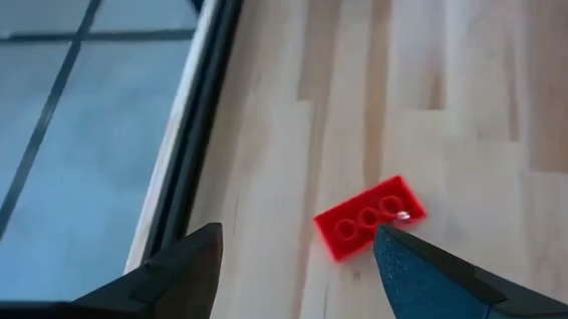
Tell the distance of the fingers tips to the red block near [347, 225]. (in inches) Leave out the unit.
4.2
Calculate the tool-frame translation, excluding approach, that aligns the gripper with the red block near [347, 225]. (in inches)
right by 1.4 / down by 1.6
